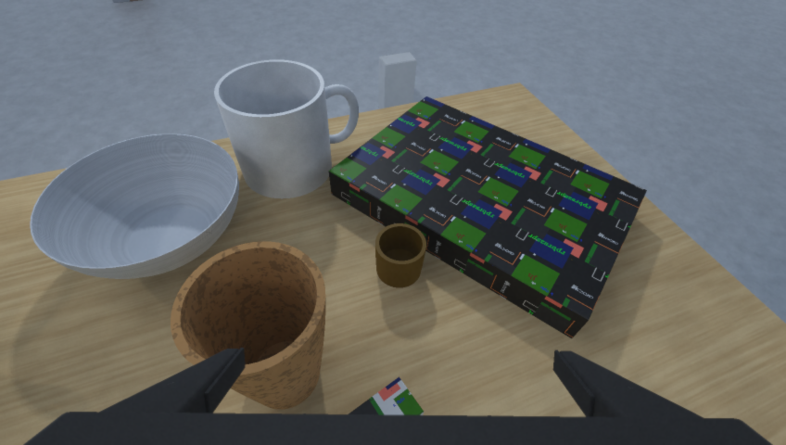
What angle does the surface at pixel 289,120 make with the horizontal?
~90 degrees.
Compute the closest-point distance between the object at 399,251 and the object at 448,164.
~0.010m.
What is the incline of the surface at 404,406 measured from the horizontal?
~0 degrees.
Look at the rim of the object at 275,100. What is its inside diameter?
~0.090m.
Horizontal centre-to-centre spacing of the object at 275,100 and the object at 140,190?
~0.137m.
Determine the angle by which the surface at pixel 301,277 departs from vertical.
~6 degrees.
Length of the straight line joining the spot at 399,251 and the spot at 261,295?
~0.137m.
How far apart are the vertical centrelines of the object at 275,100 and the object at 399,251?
~0.178m.
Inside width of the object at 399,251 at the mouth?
~0.036m.
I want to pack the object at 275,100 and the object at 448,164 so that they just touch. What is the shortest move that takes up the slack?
~0.017m.
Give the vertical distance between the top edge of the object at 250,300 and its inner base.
~0.100m.
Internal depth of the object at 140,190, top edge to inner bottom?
~0.058m.
